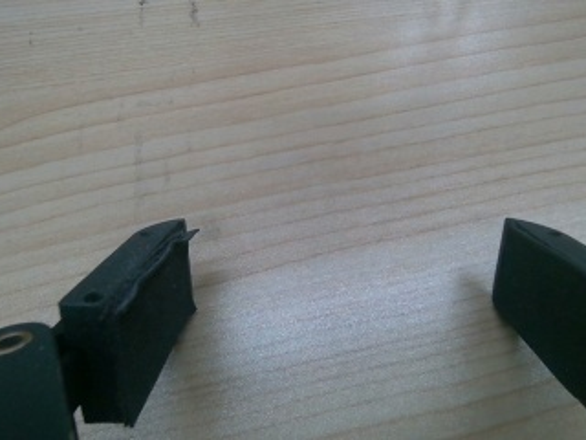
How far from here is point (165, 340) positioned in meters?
0.078

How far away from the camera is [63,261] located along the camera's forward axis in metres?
0.113

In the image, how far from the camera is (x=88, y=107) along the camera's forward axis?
13.9 centimetres

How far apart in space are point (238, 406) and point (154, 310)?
38mm

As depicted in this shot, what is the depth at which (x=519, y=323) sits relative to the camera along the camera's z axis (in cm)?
8.6

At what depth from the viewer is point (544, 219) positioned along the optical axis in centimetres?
11.7

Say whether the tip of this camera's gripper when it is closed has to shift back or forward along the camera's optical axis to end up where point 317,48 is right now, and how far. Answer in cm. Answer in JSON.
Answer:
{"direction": "forward", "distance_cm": 3.8}

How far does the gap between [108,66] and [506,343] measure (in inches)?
6.29

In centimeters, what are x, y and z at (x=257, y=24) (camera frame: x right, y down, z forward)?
(-1.4, -7.8, 15.7)

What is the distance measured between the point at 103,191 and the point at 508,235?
11.3 cm

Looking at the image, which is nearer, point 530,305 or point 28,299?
point 530,305

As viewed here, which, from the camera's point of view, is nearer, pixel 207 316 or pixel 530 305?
pixel 530 305

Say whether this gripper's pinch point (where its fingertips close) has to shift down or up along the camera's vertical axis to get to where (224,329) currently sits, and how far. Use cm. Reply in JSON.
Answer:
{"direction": "down", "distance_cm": 2.2}

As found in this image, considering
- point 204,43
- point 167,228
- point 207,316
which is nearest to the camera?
point 167,228

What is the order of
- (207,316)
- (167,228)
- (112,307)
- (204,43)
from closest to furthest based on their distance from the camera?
(112,307) → (167,228) → (207,316) → (204,43)

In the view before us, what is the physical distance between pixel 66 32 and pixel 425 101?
0.142 metres

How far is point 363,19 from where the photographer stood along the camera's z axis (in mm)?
157

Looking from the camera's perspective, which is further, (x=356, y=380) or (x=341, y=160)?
(x=341, y=160)

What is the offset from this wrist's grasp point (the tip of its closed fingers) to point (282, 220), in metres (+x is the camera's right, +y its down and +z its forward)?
(-0.015, -0.006, 0.006)

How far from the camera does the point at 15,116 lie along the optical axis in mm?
138

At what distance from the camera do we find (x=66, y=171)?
127 mm

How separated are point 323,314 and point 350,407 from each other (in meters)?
0.023

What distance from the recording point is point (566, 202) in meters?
0.119

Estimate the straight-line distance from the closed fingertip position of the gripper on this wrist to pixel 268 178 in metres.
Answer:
0.030

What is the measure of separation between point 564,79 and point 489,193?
0.059 metres

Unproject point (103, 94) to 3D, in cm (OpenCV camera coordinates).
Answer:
(-6.8, -4.5, 14.2)

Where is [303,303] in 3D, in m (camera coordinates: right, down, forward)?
(0.003, 0.022, 0.107)
